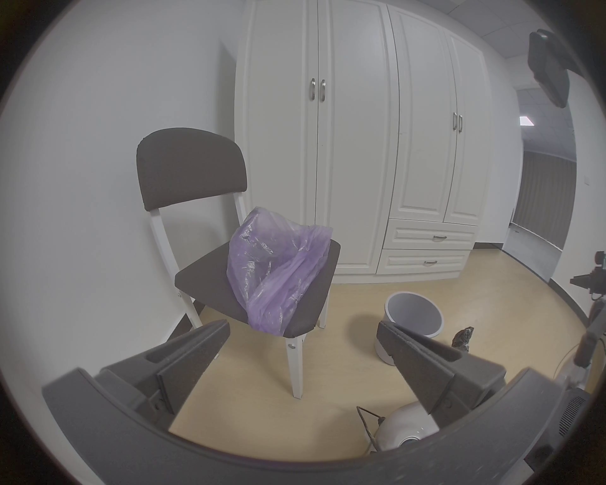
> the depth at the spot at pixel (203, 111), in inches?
I'd say 25.3in.
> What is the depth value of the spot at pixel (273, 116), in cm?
Somewhere near 62.7cm.
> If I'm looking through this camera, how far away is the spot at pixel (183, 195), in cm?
Close to 35.0cm.
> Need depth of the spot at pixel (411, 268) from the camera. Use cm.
95.0cm.
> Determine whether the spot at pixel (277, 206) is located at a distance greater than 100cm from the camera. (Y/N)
N
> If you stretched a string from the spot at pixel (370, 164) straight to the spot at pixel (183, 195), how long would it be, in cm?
I'd say 77.0cm.
